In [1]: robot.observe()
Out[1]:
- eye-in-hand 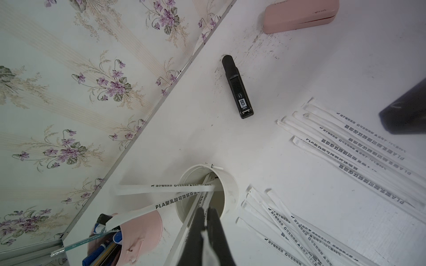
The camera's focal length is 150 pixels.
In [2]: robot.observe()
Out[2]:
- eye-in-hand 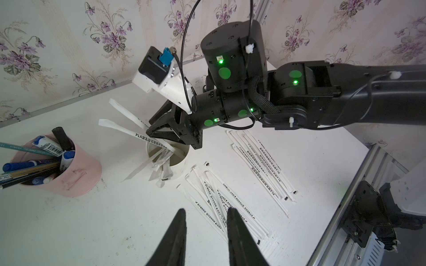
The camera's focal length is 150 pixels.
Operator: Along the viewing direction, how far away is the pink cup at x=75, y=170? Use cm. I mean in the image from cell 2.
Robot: 28.1
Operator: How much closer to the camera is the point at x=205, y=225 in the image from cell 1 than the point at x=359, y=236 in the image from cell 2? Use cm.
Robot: 31.6
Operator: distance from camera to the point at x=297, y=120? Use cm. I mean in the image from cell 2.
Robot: 18.8
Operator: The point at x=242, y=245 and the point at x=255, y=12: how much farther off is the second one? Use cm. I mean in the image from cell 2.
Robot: 66.3
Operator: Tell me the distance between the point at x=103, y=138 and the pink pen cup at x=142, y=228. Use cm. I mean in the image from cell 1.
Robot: 28.4
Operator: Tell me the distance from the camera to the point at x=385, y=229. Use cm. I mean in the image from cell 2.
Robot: 41.6
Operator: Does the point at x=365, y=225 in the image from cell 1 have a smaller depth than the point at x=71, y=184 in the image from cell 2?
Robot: yes
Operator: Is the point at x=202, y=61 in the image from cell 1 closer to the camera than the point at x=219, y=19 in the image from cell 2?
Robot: yes
